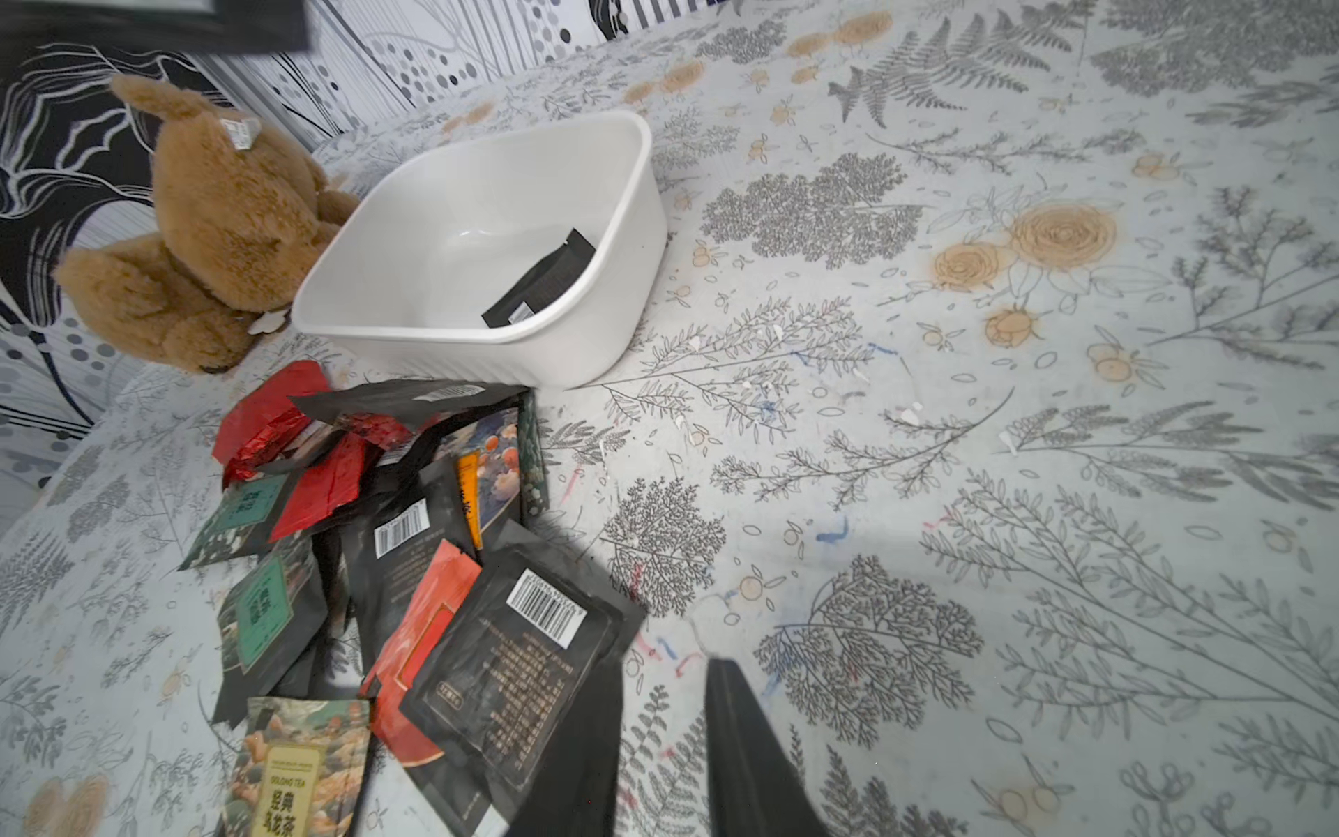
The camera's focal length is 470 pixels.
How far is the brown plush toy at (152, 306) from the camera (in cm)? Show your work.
Physical span ≈ 8.4 cm
Opposite edges: (118, 348), (183, 271)
Span in the image = sqrt((183 - 118)^2 + (348 - 271)^2) = 101 px
Depth = focal length * physical span / span in the image = 470 * 8.4 / 101 = 39.1 cm
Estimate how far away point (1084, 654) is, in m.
0.149
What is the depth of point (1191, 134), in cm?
22.0
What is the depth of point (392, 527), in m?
0.251
